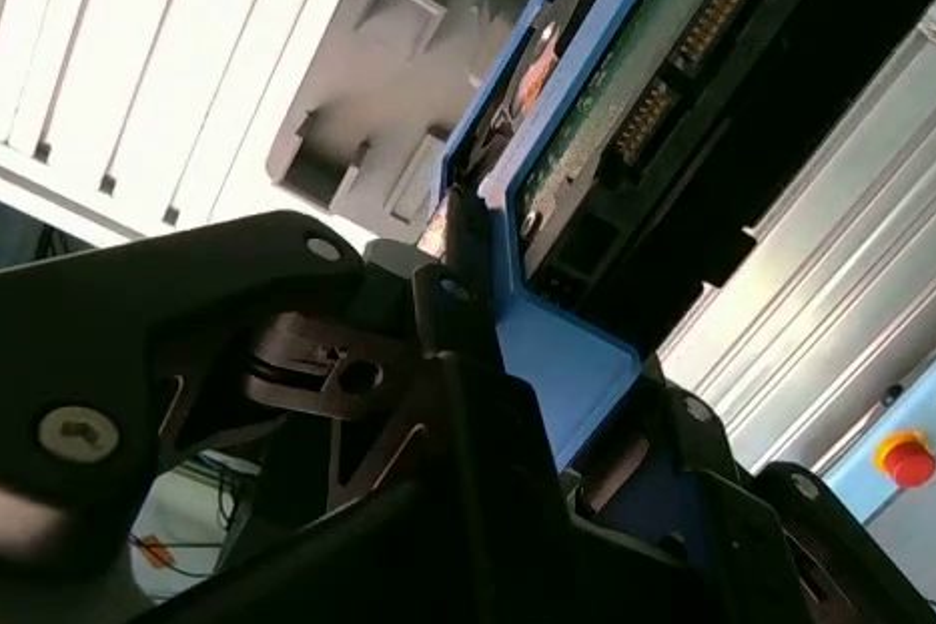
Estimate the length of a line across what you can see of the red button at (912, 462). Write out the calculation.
Real size: about 3.0 cm
Opposite edges: (891, 479), (929, 450)
Apparent size = sqrt((929 - 891)^2 + (479 - 450)^2) = 48 px
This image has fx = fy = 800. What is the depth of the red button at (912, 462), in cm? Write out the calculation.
Distance = focal length * real size / apparent size = 800 * 3.0 / 48 = 50.0 cm
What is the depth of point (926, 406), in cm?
50.1
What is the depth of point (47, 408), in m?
0.070
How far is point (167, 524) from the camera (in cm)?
150.4
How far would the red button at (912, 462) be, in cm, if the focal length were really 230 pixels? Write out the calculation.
Distance = focal length * real size / apparent size = 230 * 3.0 / 48 = 14.4 cm
